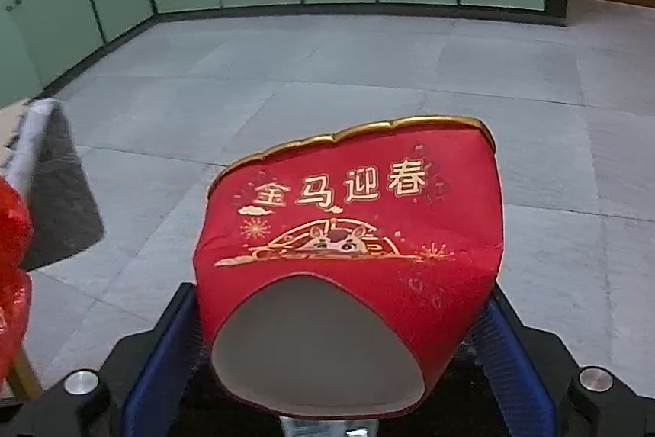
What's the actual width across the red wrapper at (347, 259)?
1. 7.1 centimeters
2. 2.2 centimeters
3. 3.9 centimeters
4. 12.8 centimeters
1. 7.1 centimeters
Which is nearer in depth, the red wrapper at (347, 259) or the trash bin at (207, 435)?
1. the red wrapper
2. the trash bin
1. the red wrapper
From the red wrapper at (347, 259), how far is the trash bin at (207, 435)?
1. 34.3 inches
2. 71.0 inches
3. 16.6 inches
3. 16.6 inches
